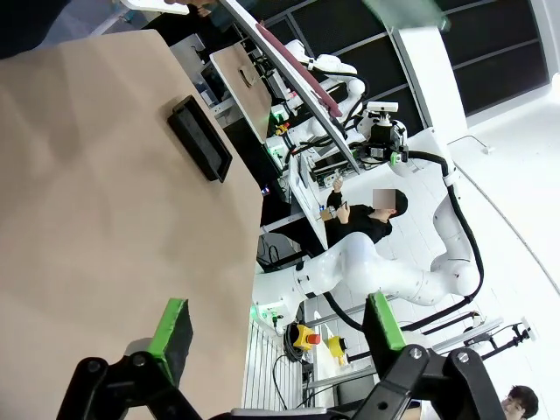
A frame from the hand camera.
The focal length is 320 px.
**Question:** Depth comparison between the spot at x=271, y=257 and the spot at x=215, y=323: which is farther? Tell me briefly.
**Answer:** The spot at x=271, y=257.

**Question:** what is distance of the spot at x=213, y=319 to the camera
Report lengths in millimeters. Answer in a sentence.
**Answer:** I'd estimate 482mm.

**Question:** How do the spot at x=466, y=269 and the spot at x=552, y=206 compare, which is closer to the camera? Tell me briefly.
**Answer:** Looks like the spot at x=466, y=269.

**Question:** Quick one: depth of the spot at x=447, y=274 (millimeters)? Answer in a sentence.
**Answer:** It's roughly 846mm from the lens.

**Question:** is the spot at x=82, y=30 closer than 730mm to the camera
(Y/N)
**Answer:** N

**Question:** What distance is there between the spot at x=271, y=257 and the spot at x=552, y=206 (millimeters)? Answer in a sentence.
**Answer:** It's about 3348mm.

